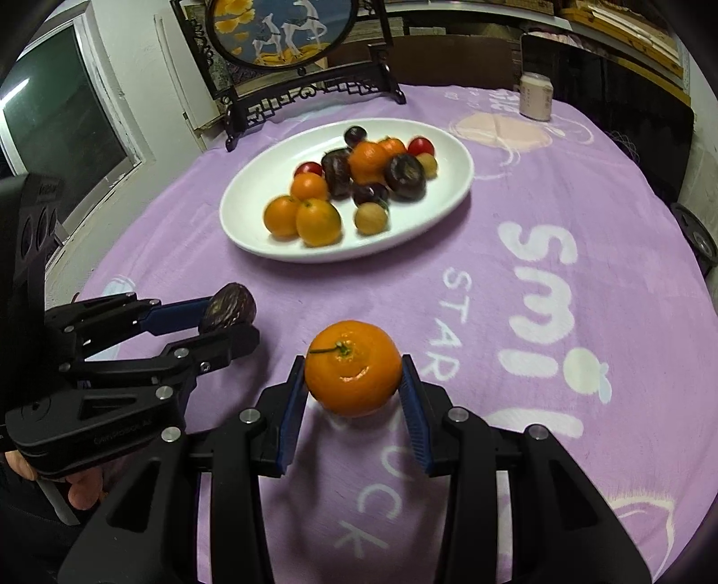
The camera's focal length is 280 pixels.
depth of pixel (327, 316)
188 mm.
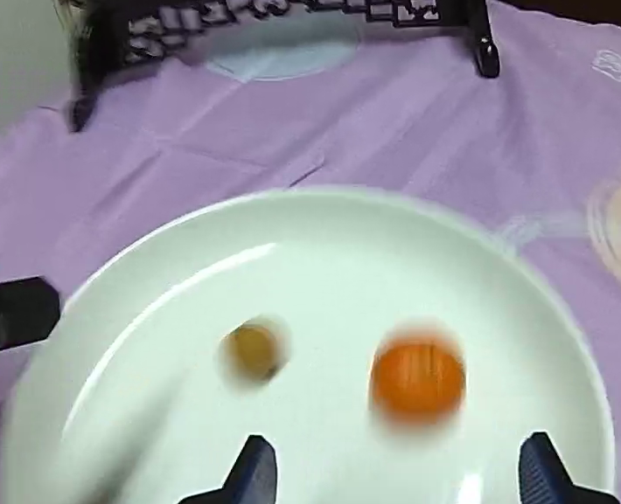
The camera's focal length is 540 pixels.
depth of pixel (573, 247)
272 mm.
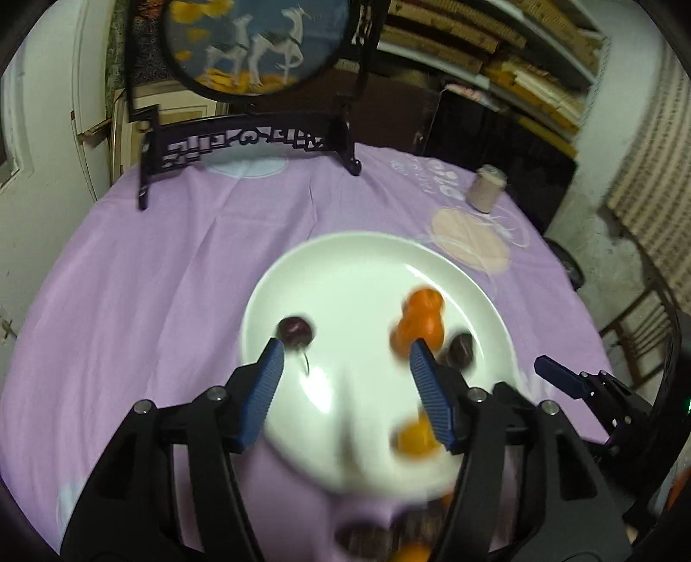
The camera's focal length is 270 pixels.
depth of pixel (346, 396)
197 mm.
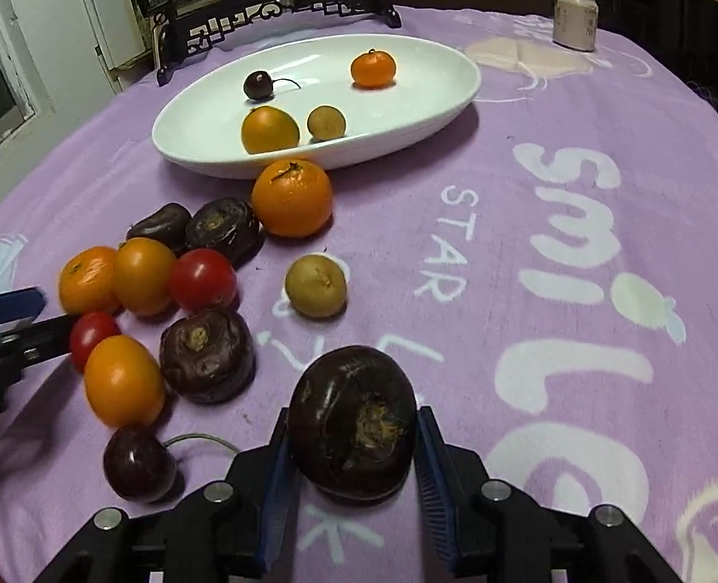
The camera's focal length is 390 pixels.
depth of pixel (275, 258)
188 mm.
